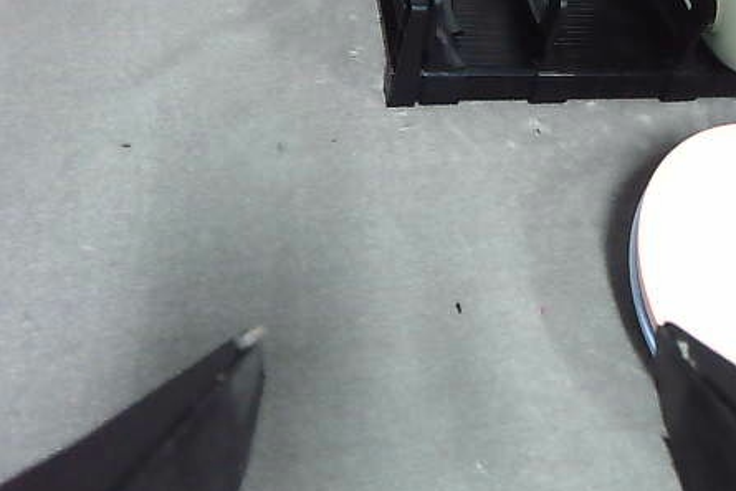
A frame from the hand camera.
<question>How far is the rack seen at x=483, y=20 from my fingertips?
A) 14 in B) 7 in C) 4 in D) 2 in</question>
<answer>A) 14 in</answer>
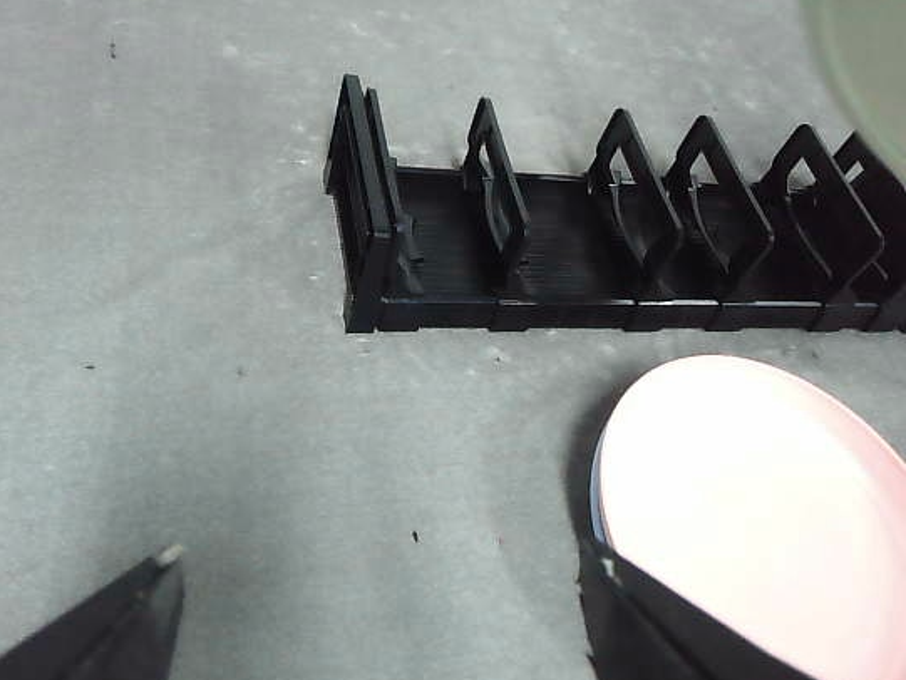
<question>How far is the pink plate seen at x=756, y=503 from my fingertips?
A) 6 in B) 30 in C) 3 in D) 14 in</question>
<answer>D) 14 in</answer>
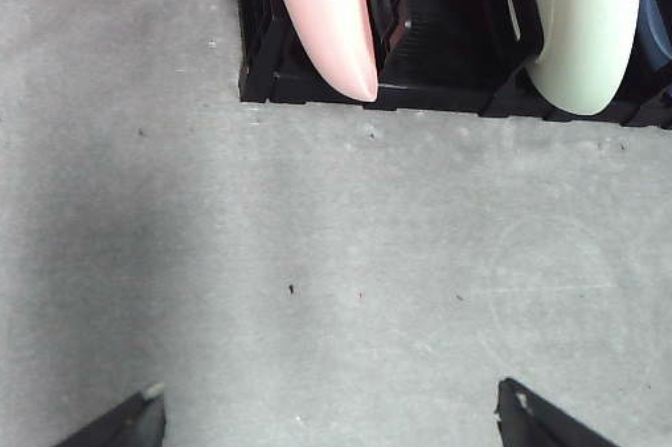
<question>How far is the rack seen at x=442, y=45 from my fingertips?
A) 14 in B) 7 in</question>
<answer>A) 14 in</answer>
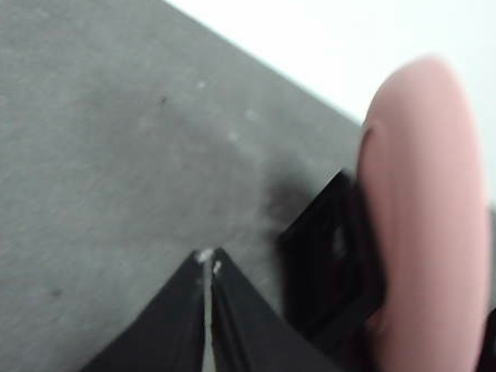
<question>How far is the pink plate seen at x=427, y=222 from my fingertips?
A) 6 in B) 10 in</question>
<answer>A) 6 in</answer>
